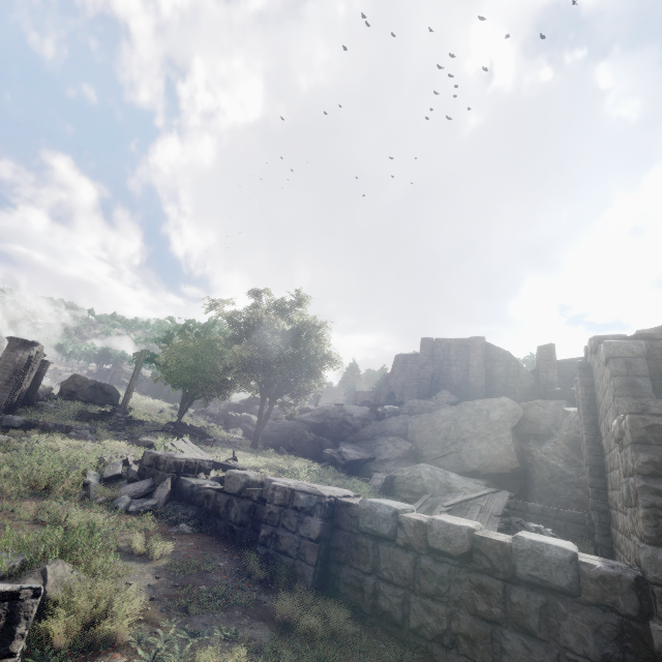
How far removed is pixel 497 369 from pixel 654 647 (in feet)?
94.4

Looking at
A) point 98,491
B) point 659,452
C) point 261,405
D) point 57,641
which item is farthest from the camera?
point 261,405

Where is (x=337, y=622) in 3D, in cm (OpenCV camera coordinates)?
(8, 367, 417)

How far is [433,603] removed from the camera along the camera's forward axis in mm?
4496

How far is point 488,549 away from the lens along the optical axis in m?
4.39

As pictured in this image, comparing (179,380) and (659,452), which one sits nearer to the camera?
(659,452)

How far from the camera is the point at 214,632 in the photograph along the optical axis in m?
3.88

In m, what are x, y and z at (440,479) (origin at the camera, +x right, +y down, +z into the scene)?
(5.83, 7.93, 17.69)

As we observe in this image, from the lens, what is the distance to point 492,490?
14039 mm

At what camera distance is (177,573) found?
4887 mm

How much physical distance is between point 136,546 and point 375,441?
24.0 m

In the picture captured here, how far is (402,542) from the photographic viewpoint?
4.98 metres

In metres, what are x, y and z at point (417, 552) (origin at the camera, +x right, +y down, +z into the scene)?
(1.26, 3.23, 4.82)

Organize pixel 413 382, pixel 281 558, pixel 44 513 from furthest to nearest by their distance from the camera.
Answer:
pixel 413 382
pixel 44 513
pixel 281 558

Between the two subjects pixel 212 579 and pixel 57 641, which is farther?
pixel 212 579

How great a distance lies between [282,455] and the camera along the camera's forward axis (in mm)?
23422

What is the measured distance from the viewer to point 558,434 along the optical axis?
20.0m

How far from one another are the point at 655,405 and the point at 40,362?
98.5 ft

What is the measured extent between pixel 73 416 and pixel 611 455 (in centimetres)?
2806

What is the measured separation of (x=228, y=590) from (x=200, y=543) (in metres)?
1.71

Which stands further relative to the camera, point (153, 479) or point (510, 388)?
point (510, 388)

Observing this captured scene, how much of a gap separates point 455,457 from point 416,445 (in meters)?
3.27

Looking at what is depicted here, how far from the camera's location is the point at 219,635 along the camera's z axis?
3.85 metres
